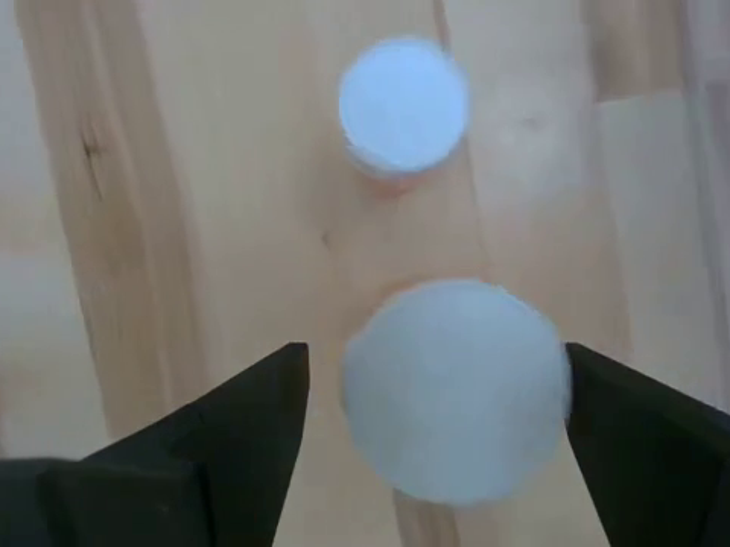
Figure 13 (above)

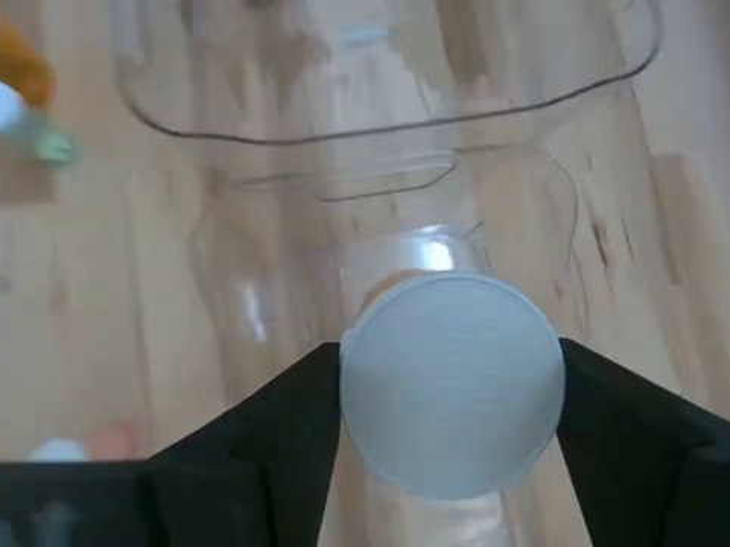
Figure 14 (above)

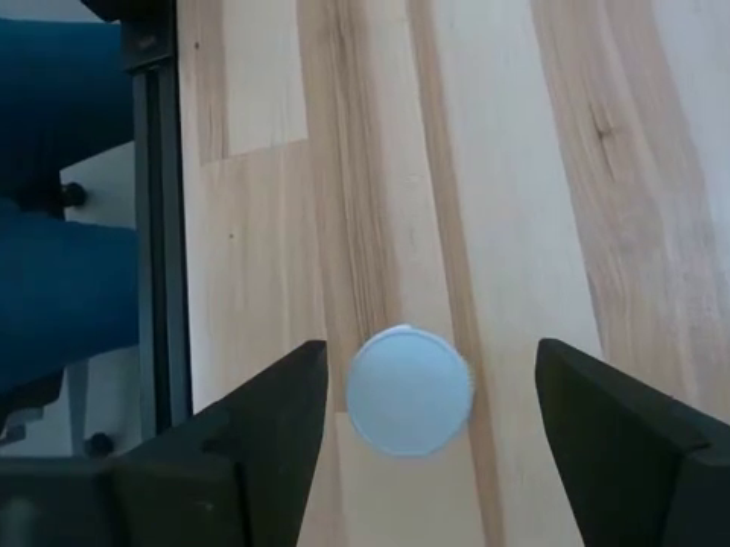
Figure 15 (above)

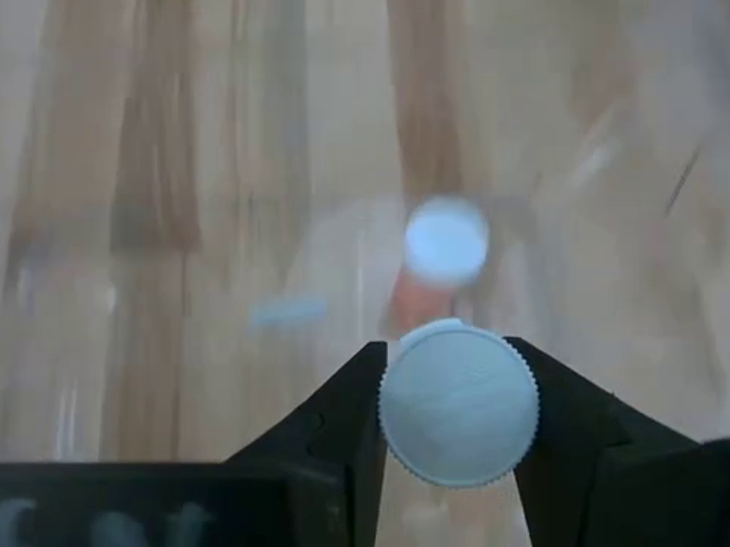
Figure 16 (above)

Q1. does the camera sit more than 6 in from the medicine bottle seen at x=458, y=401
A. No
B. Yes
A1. A. No

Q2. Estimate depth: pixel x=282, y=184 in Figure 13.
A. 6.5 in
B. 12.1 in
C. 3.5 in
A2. A. 6.5 in

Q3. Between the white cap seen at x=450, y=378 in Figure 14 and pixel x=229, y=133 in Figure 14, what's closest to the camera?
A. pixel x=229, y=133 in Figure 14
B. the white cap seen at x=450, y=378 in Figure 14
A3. B. the white cap seen at x=450, y=378 in Figure 14

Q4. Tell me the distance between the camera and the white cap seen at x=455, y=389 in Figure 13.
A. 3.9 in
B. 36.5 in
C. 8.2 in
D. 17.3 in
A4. A. 3.9 in

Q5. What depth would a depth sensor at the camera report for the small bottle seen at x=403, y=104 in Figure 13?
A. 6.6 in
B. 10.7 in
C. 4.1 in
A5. C. 4.1 in

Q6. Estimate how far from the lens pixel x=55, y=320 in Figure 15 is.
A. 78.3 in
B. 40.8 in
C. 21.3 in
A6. C. 21.3 in

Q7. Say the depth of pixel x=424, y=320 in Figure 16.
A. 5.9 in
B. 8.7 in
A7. B. 8.7 in

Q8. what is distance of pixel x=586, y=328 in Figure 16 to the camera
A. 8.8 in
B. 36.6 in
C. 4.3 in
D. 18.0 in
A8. A. 8.8 in

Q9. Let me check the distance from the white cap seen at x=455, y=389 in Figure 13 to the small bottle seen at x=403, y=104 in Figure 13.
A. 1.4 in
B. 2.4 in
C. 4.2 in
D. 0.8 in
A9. B. 2.4 in

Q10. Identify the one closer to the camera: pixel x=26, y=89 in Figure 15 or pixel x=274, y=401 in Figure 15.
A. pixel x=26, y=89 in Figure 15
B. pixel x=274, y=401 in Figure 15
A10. B. pixel x=274, y=401 in Figure 15

